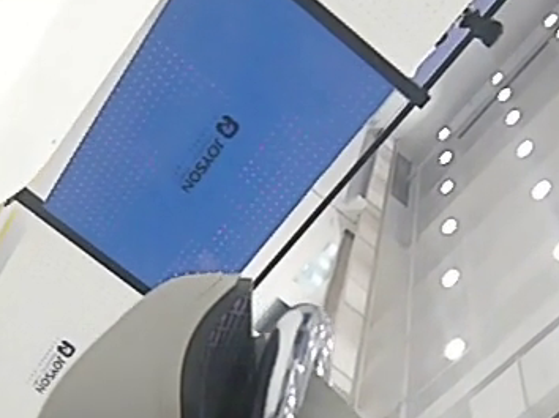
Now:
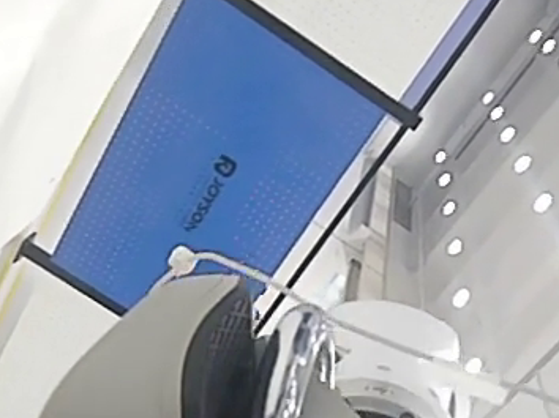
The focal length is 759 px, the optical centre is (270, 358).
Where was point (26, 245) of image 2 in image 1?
[19, 192]
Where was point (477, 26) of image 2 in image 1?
[496, 5]
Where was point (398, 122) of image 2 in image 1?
[406, 97]
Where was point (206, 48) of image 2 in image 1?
[219, 5]
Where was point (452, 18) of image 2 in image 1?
out of view
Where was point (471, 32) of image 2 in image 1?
[488, 13]
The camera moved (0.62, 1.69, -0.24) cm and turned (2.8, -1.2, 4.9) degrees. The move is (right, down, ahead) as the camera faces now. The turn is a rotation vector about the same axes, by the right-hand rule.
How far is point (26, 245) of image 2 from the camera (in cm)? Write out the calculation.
In image 1: (19, 192)
Lens distortion: small
Without the rotation = (19, 192) rotated by (-2.8, 1.2, -4.9) degrees = (27, 252)
Disparity in y = 252 - 245 = 7 px, too small to triangulate
Estimated depth ≈ 369.9 cm
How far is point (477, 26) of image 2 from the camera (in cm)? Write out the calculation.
In image 1: (496, 5)
Lens distortion: small
Without the rotation = (496, 5) rotated by (-2.8, 1.2, -4.9) degrees = (479, 29)
Disparity in y = 29 - 26 = 3 px, too small to triangulate
Estimated depth ≈ 277.1 cm
